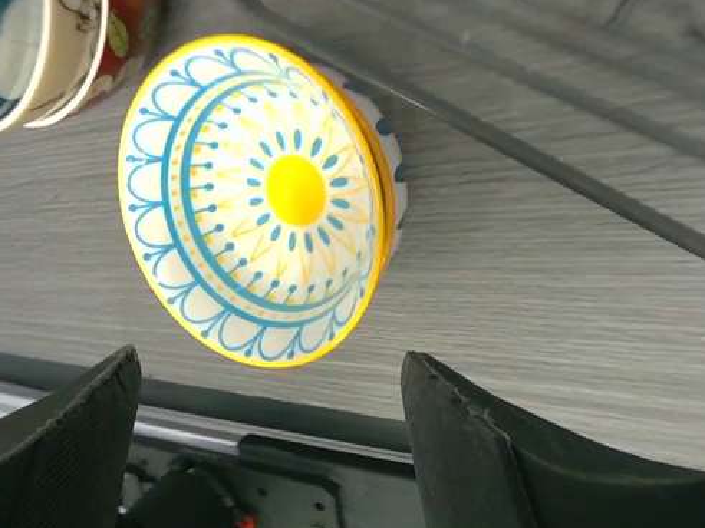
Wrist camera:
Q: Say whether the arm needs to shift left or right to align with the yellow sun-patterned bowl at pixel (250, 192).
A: left
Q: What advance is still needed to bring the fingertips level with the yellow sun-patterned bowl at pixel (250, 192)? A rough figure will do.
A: 0.12 meters
